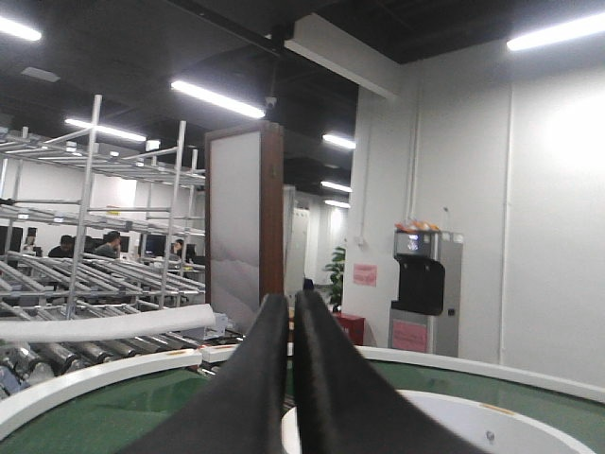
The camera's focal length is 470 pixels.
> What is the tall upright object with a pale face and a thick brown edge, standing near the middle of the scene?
It is a partition or freestanding panel with a brown edge.
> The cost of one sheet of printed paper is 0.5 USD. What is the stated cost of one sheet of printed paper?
The stated cost of one sheet of printed paper is 0.5 USD.
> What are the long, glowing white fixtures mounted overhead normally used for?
Lighting the room
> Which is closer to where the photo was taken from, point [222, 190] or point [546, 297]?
Point [222, 190].
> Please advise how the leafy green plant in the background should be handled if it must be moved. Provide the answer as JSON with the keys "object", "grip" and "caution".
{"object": "leafy green plant", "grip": "hold it by its base or container, if it has one", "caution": "avoid pulling or crushing the leaves"}
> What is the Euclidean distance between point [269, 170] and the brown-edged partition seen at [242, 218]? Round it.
27 cm.
